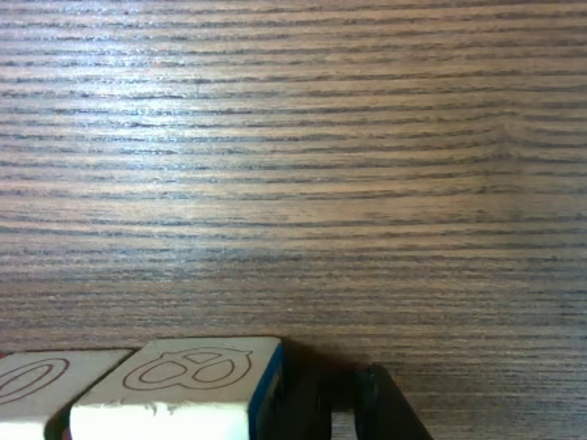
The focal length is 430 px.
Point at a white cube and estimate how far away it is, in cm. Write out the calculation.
Pixel: (170, 414)
Endpoints: (76, 404), (271, 404)
Size in the image = 271 - 76 = 195 px
Physical size: about 3.2 cm
Distance = focal length * physical size / size in the image = 430 * 3.2 / 195 = 7.1 cm
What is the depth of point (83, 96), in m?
0.089
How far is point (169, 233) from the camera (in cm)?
9.4
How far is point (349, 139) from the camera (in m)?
0.088
